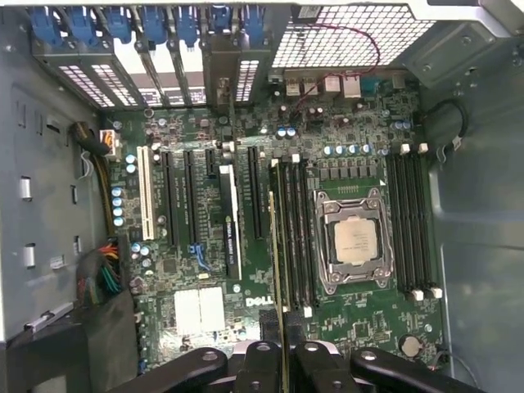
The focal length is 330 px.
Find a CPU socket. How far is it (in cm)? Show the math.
Location: (354, 241)
Edge pixels: (317, 242), (388, 235)
Apparent size = √((388 - 317)² + (242 - 235)²) = 71 px
Physical size ≈ 7.5 cm
Distance from the camera = focal length × physical size / apparent size = 330 × 7.5 / 71 = 34.9 cm
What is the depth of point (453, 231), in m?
0.314
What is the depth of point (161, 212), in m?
0.305
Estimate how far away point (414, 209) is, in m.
0.335
